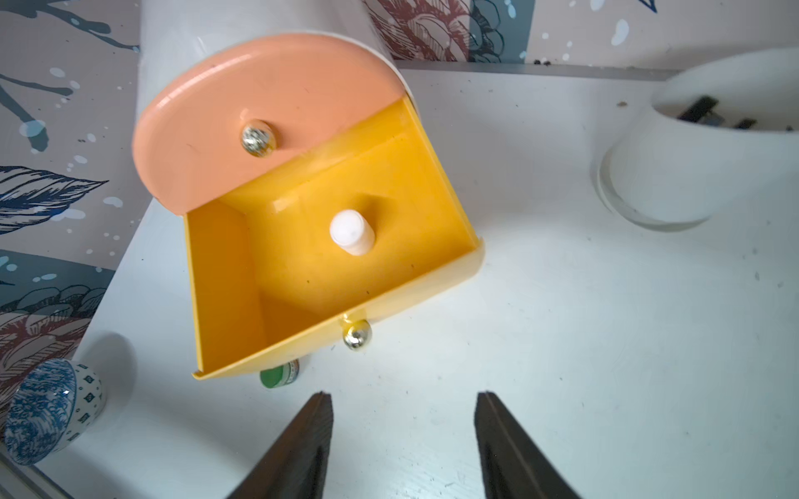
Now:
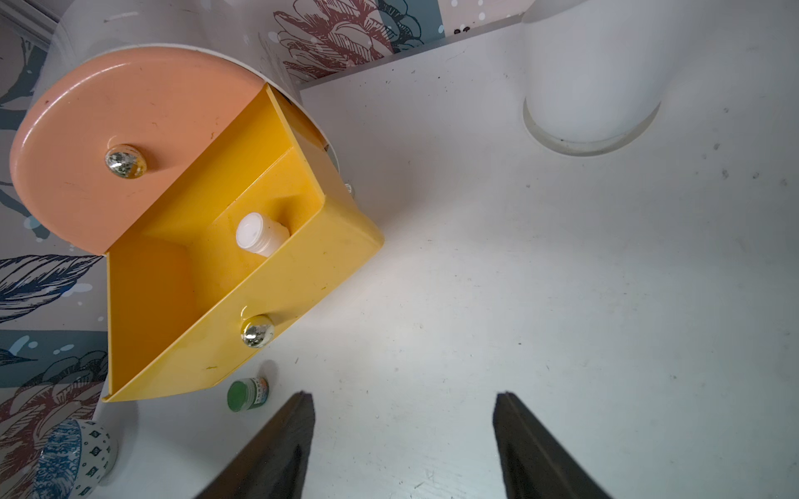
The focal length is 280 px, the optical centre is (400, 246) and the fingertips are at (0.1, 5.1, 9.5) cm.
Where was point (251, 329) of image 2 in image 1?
[355, 333]
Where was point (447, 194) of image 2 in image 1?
[509, 223]
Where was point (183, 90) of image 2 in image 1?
[338, 83]
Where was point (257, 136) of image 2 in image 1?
[366, 131]
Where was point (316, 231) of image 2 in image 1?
[457, 267]
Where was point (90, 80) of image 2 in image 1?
[264, 56]
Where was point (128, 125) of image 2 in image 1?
[274, 104]
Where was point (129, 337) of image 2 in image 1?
[209, 312]
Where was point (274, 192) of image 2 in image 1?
[358, 184]
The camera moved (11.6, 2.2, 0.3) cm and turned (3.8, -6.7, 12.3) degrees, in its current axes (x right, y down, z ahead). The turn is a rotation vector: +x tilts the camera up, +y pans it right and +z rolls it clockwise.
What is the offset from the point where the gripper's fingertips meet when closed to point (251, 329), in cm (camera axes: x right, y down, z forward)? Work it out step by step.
Match in image 1: (355, 333)
Lens distortion: small
Corrected for the turn = (355, 333) rotated by (-3.8, 6.7, -12.3) degrees = (409, 357)
Shift in x = 409 − 251 = 158 px
Pixels from centre = 409 − 400 = 9 px
Depth = (focal length × move right − pixels from centre × move ahead) ÷ shift = (280 × 11.6 − 9 × 0.3) ÷ 158 = (3248 − 2.7) ÷ 158 = 3245.3 ÷ 158 = 20.5 cm
Right of the camera ≈ -10.9 cm
Down from the camera ≈ 5.7 cm
Offset = (right, down, depth) − fingertips = (-10.9, 5.7, 20.5) − (0.1, 5.1, 9.5) = (-11.0, 0.6, 11.0) cm
Between the fingers? no
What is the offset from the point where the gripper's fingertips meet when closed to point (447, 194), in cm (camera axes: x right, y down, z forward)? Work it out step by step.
Match in image 1: (509, 223)
Lens distortion: small
Corrected for the turn = (509, 223) rotated by (-3.8, 6.7, -12.3) degrees = (542, 213)
Shift in x = 542 − 447 = 95 px
Pixels from centre = 542 − 400 = 142 px
Depth = (focal length × move right − pixels from centre × move ahead) ÷ shift = (280 × 11.6 − 142 × 0.3) ÷ 95 = (3248 − 42.6) ÷ 95 = 3205.4 ÷ 95 = 33.7 cm
Right of the camera ≈ 5.6 cm
Down from the camera ≈ -5.8 cm
Offset = (right, down, depth) − fingertips = (5.6, -5.8, 33.7) − (0.1, 5.1, 9.5) = (5.5, -10.9, 24.2) cm
Between the fingers? no
